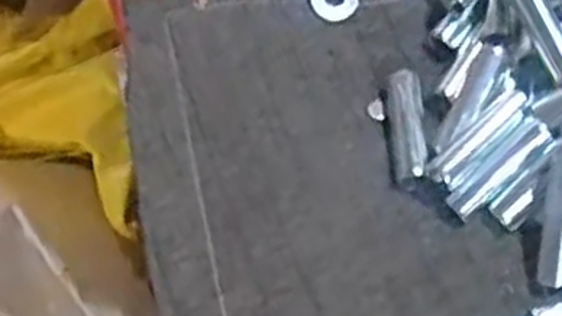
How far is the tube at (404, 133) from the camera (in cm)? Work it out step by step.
Edge pixels: (400, 69), (411, 180)
Actual span ≈ 4.0 cm
Apparent span = √((411 - 400)² + (180 - 69)²) = 112 px
Focal length ≈ 970 px
Distance = focal length · actual span / apparent span = 970 · 4.0 / 112 = 34.6 cm
